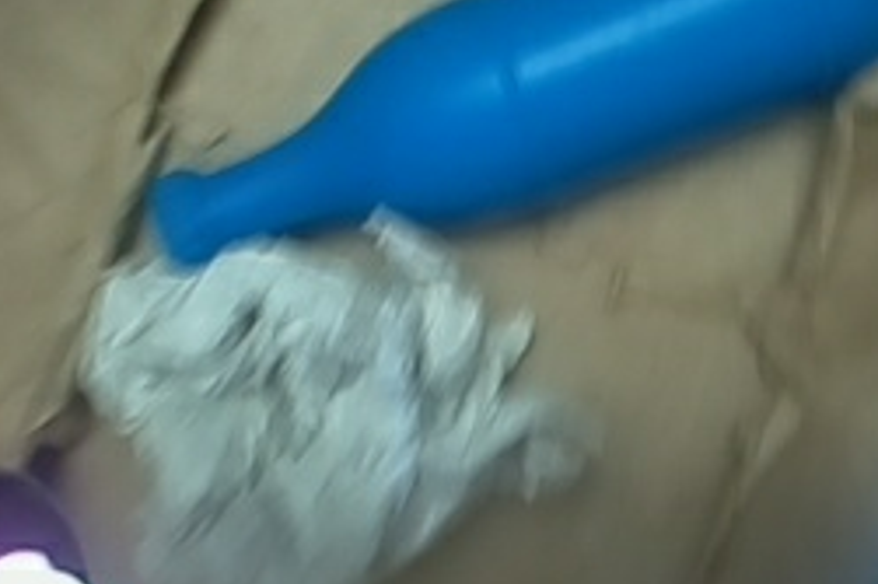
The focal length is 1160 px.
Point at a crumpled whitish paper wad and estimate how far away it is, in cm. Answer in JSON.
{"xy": [320, 410], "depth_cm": 15.3}
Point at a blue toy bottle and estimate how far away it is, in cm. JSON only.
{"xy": [554, 75], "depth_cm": 15.8}
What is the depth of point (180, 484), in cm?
15.5
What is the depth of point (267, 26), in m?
0.187
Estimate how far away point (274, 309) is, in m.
0.149
